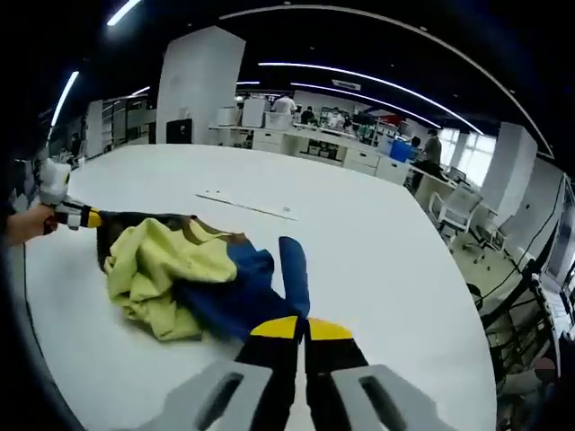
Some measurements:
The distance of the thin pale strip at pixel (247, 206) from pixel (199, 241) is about 17 centimetres.
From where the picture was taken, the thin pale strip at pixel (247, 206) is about 44 centimetres away.
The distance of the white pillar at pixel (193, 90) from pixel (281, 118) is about 144 centimetres.
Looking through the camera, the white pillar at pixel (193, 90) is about 183 centimetres away.
